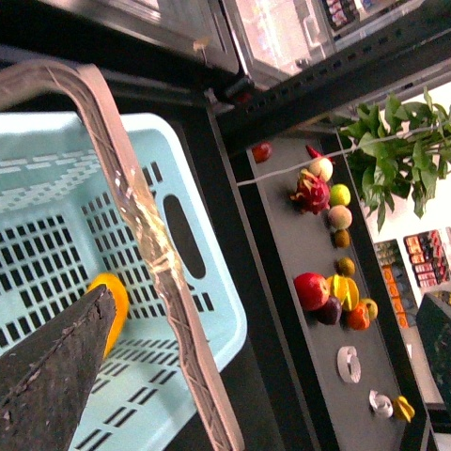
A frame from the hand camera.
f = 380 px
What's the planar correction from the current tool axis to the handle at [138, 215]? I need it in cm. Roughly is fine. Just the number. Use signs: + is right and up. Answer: -6, -3
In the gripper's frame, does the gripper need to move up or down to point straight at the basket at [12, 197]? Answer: down
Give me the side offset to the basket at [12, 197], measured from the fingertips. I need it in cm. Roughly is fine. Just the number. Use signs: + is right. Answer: -24
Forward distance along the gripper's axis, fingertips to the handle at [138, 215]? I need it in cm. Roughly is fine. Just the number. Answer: 10
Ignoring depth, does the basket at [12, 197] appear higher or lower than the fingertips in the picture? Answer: higher
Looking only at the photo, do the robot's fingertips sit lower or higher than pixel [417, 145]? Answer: lower
